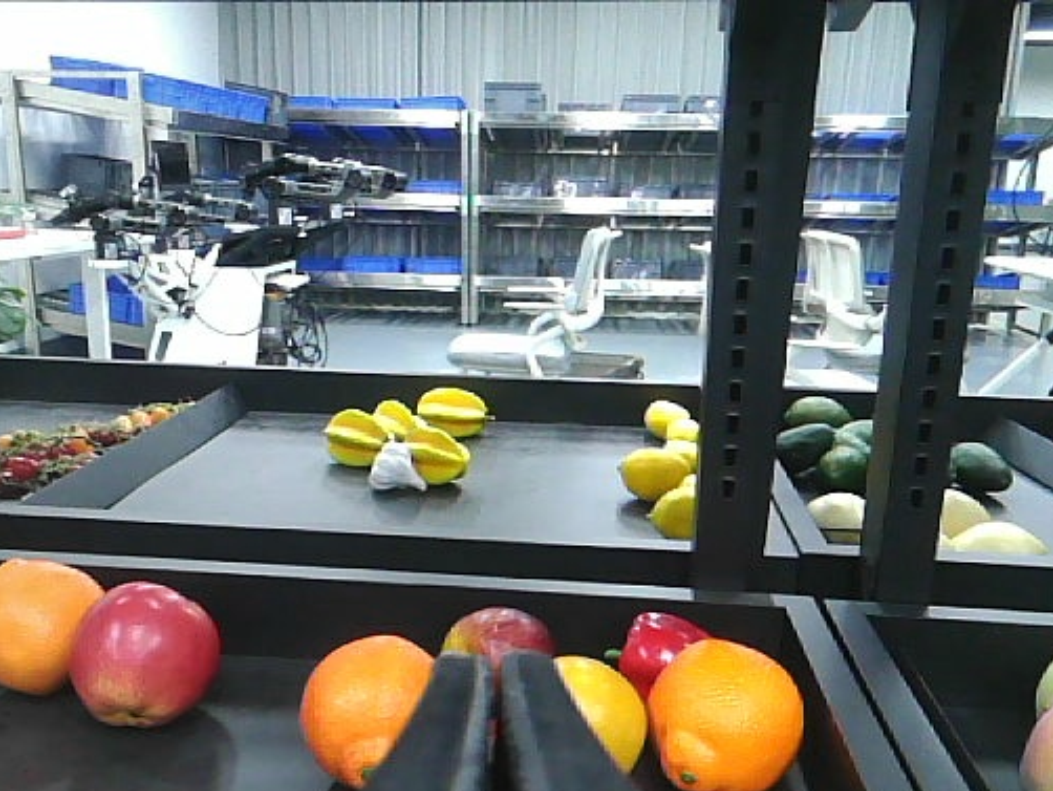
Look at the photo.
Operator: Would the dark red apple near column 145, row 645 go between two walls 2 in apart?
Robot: No.
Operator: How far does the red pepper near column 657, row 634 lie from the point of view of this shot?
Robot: 71.1 cm.
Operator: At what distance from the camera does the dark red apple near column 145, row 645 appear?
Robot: 67.5 cm.
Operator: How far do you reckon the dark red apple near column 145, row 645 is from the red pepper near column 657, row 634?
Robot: 33.9 cm.
